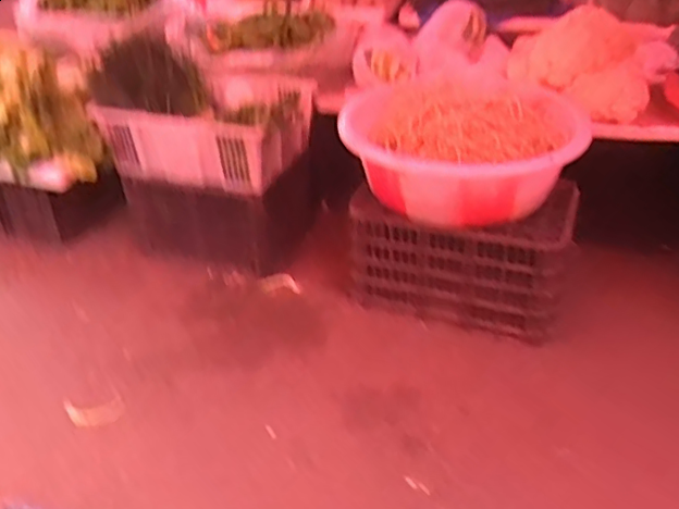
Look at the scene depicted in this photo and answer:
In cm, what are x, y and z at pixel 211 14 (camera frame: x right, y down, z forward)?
(-43.6, -81.8, 223.4)

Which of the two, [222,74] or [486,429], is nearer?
[486,429]

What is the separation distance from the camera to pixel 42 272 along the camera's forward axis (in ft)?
5.84

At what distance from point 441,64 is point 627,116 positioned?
468 mm

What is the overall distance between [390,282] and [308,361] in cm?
25.4

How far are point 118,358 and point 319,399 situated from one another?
0.46m

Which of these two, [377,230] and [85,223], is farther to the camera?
[85,223]

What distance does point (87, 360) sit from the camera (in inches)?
56.01

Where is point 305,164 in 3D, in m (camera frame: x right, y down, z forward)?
(-0.094, -0.246, 1.797)

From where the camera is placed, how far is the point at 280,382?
1.38 metres

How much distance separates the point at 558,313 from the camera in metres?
1.39

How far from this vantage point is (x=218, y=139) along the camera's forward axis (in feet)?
4.92

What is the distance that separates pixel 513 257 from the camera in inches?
53.34

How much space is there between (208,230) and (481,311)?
0.71 m

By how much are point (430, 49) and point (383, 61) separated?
126mm

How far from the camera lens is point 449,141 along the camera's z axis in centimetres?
138.1

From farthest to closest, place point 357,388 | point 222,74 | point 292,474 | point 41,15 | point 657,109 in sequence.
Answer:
point 41,15
point 222,74
point 657,109
point 357,388
point 292,474

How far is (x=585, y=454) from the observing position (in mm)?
1235

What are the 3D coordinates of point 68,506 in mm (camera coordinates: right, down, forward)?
(-463, 429, 1117)

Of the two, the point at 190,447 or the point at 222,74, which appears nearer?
the point at 190,447

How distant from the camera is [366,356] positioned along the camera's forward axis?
141.3 cm

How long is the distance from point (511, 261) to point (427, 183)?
0.25m

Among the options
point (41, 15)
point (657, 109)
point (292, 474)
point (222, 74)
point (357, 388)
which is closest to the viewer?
point (292, 474)
